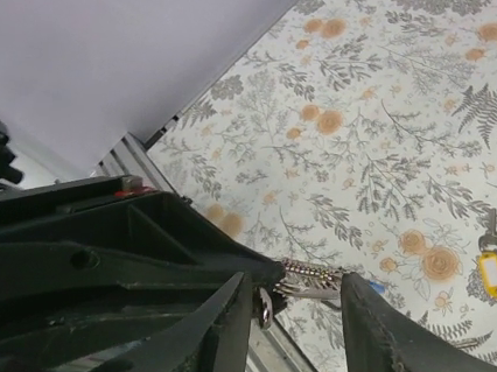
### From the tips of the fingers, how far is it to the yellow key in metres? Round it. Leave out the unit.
0.39

